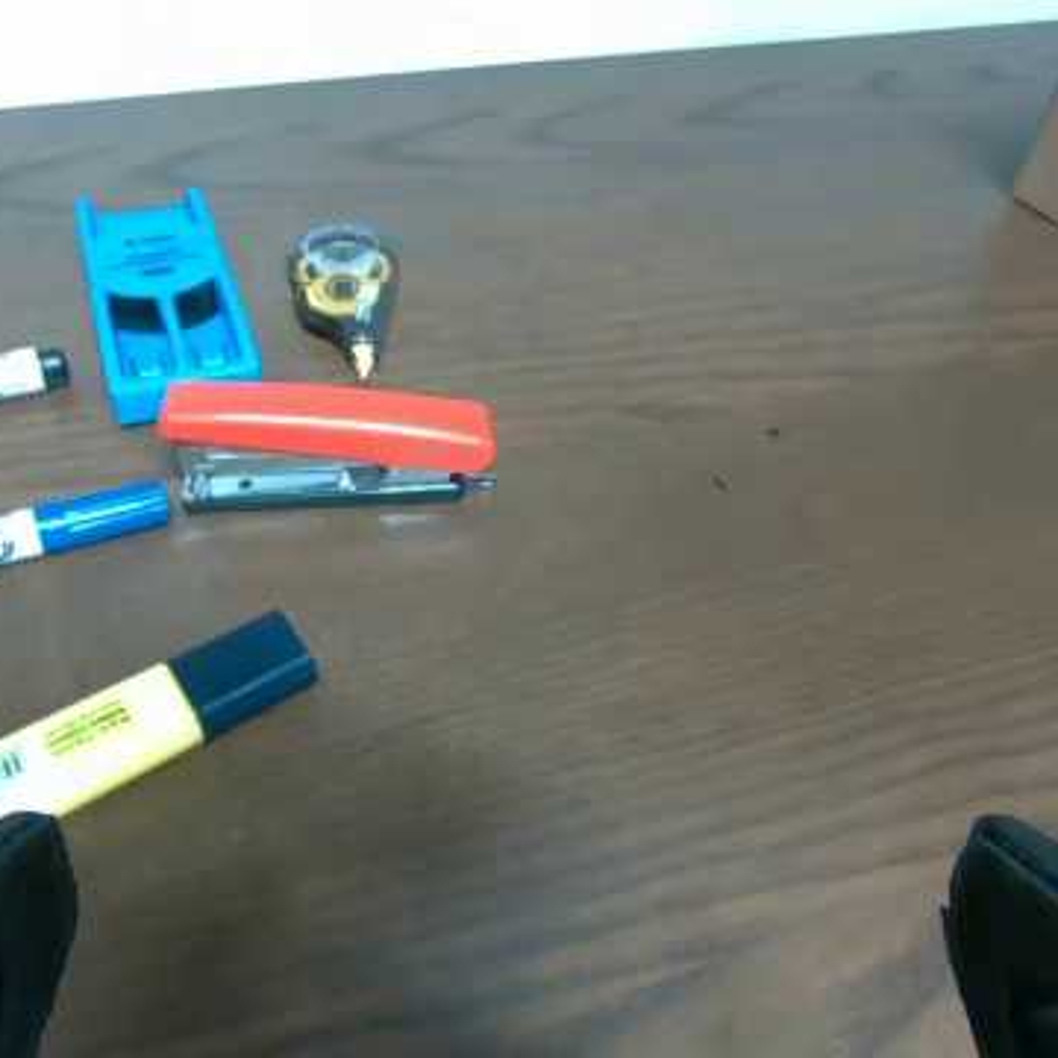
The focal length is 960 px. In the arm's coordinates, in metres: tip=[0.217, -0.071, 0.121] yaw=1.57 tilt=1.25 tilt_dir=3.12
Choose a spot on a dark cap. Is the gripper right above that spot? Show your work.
Dark cap: pixel (245, 671)
Going straight down, the gripper lands: below the image
Gap right in the image ≈ -0.061 m
Gap up in the image ≈ 0.108 m
Image right, in the arm's axes = (cos(yaw), sin(yaw)) = (cos(1.57), sin(1.57)) = (0.001, 1.000)
Image up, in the arm's axes = (-sin(yaw), cos(yaw)) = (-1.000, 0.001)
Move = gap right * image right + gap up * image up = -0.061 * (0.001, 1.000) + 0.108 * (-1.000, 0.001) = (-0.108, -0.061) m
New position = tip + move = (0.217, -0.071) + (-0.108, -0.061) = (0.109, -0.132) m
Distance to move = sqrt((-0.108)^2 + (-0.061)^2) = 0.124 m
Lined up (within 0.02 m)? 0.124 >= 0.02, so no
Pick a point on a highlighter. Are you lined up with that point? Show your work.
Highlighter: pixel (166, 709)
Going straight down, the gripper lands: below the image
Gap right in the image ≈ -0.079 m
Gap up in the image ≈ 0.096 m
Image right, in the arm's axes = (cos(yaw), sin(yaw)) = (cos(1.57), sin(1.57)) = (0.001, 1.000)
Image up, in the arm's axes = (-sin(yaw), cos(yaw)) = (-1.000, 0.001)
Move = gap right * image right + gap up * image up = -0.079 * (0.001, 1.000) + 0.096 * (-1.000, 0.001) = (-0.096, -0.079) m
New position = tip + move = (0.217, -0.071) + (-0.096, -0.079) = (0.121, -0.150) m
Distance to move = sqrt((-0.096)^2 + (-0.079)^2) = 0.124 m
Lined up (within 0.02 m)? 0.124 >= 0.02, so no
